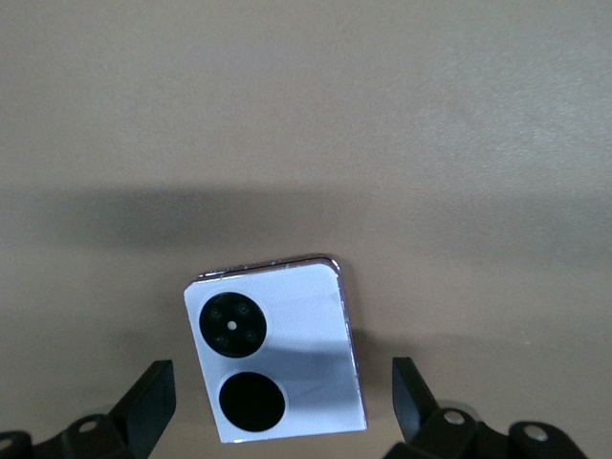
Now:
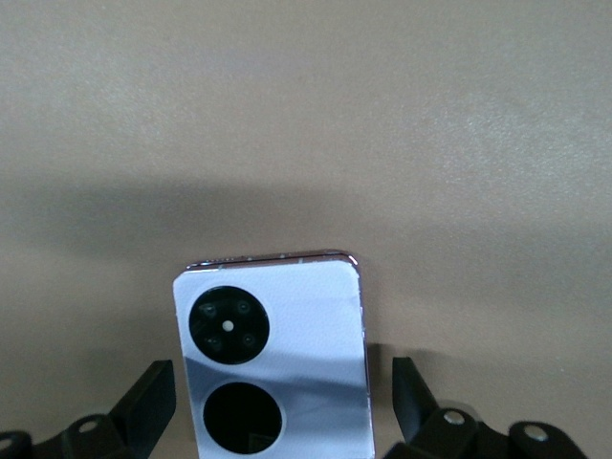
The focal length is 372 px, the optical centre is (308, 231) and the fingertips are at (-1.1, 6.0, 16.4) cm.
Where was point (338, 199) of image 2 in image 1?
[328, 199]
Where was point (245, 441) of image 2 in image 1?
[256, 421]
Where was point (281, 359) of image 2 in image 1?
[278, 350]
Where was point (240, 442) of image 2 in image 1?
[252, 422]
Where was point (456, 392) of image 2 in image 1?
[436, 369]
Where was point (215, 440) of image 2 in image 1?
[231, 421]
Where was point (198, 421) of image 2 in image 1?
[215, 406]
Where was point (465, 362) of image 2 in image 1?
[441, 342]
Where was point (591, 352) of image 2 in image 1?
[551, 325]
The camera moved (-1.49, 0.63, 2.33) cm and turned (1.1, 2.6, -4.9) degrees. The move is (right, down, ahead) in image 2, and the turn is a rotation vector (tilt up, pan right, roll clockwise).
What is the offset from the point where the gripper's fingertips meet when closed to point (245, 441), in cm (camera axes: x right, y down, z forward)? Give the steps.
In image 1: (256, 421)
Lens distortion: small
Corrected for the turn = (256, 421) rotated by (-1.1, -2.6, 4.9) degrees = (221, 426)
Shift in x = 221 - 245 = -24 px
Pixels from centre = 221 - 308 = -87 px
Depth = (focal length * move right - pixels from centre * move ahead) / shift = (372 * (-1.49) - (-87) * 2.33) / (-24) = (-554.28 - (-202.71)) / (-24) = -351.57 / (-24) = 14.6 cm
Right of the camera: about -2.5 cm
Down from the camera: about 8.4 cm
From the fingertips = (right, down, depth) - fingertips = (-2.5, 8.4, 14.6) - (-1.1, 6.0, 16.4) = (-1.4, 2.4, -1.8) cm
Between the fingers? no
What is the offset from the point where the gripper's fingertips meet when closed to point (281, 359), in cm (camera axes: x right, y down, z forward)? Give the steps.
In image 1: (278, 350)
Lens distortion: small
Corrected for the turn = (278, 350) rotated by (-1.1, -2.6, 4.9) degrees = (250, 355)
Shift in x = 250 - 281 = -31 px
Pixels from centre = 250 - 308 = -58 px
Depth = (focal length * move right - pixels from centre * move ahead) / shift = (372 * (-1.49) - (-58) * 2.33) / (-31) = (-554.28 - (-135.14)) / (-31) = -419.14 / (-31) = 13.5 cm
Right of the camera = (x - centre x) * depth / focal length = (281 - 308) * 13.5 / 372 = -1.0 cm
Down from the camera = (y - centre y) * depth / focal length = (359 - 231) * 13.5 / 372 = 4.6 cm
From the fingertips = (right, down, depth) - fingertips = (-1.0, 4.6, 13.5) - (-1.1, 6.0, 16.4) = (0.1, -1.4, -2.9) cm
Between the fingers? maybe
